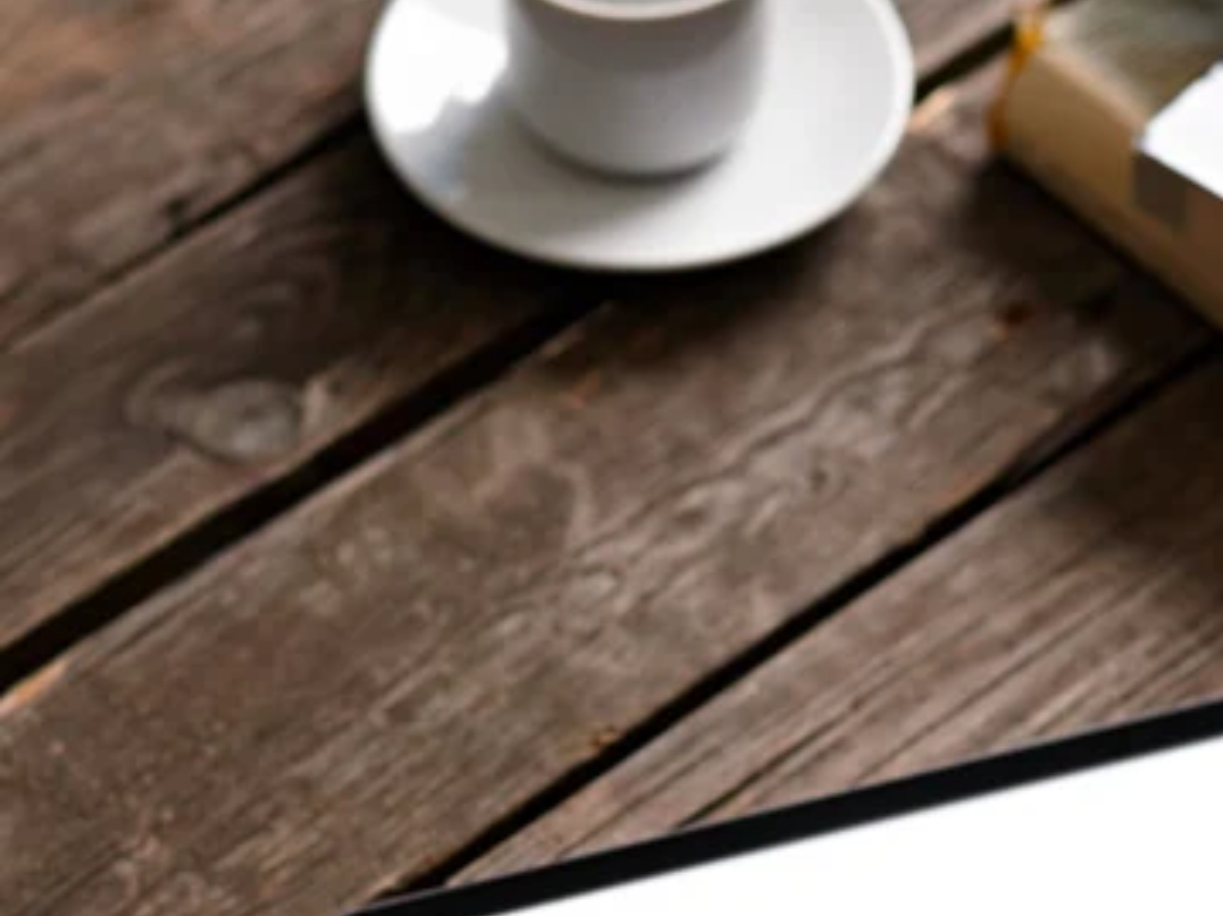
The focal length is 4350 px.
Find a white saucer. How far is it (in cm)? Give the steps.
Pixel: (604, 212)
Endpoints: (373, 117), (904, 124)
Size in the image = √((904 - 373)² + (124 - 117)²) = 531 px
True size ≈ 13.0 cm
Depth = focal length × true size / size in the image = 4350 × 13.0 / 531 = 106.5 cm
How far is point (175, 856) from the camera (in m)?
0.960
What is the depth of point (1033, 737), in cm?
99.2
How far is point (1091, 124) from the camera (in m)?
1.058
